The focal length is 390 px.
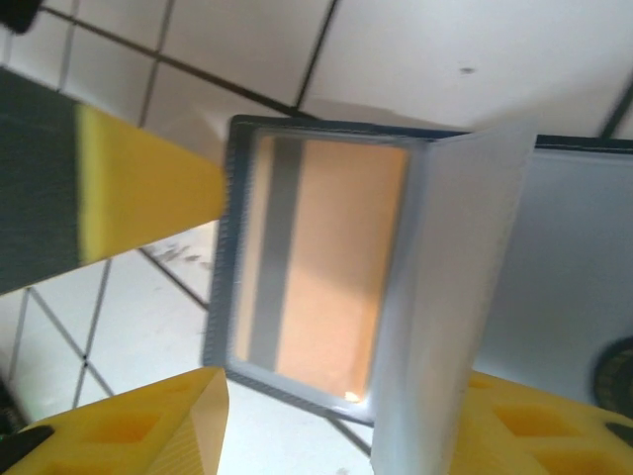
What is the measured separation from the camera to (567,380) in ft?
0.351

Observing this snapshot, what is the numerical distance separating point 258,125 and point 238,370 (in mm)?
101

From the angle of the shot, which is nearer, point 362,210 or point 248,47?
point 362,210

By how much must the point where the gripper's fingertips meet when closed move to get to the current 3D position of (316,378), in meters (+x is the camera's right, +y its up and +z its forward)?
(-0.002, -0.015, 0.049)

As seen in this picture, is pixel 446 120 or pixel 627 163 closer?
pixel 627 163

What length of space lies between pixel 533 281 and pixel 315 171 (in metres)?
0.077

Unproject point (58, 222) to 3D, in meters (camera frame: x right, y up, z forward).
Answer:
(-0.055, 0.004, 0.083)

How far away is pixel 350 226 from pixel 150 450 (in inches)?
3.52

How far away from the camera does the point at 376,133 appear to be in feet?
0.420

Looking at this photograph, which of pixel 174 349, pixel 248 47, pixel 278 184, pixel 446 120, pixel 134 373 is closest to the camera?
pixel 446 120

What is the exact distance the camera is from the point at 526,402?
70mm

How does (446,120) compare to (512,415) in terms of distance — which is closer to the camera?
(512,415)

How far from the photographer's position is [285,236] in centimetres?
14.6

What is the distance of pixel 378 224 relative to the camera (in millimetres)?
126

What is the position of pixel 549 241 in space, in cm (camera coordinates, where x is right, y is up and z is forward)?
(6.5, 0.0, 10.8)

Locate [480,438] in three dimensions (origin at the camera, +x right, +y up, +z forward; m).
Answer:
(0.026, -0.032, 0.062)

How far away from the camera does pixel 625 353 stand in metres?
0.100

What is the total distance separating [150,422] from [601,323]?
11.1cm

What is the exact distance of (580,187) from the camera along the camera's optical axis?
10.4 cm

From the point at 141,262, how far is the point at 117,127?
0.148 m

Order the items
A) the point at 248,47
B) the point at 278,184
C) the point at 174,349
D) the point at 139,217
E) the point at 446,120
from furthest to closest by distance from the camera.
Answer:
the point at 174,349 > the point at 248,47 > the point at 278,184 > the point at 446,120 > the point at 139,217

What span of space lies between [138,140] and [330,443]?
0.421ft

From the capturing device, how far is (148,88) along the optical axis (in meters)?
0.208

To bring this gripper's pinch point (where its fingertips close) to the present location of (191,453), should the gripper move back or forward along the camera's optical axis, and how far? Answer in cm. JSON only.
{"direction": "back", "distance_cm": 2.2}

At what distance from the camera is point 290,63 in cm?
15.5

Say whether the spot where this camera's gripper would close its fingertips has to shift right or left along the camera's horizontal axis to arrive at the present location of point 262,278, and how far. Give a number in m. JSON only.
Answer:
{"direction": "left", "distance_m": 0.023}

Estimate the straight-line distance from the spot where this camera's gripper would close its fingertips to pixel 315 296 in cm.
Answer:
5.0
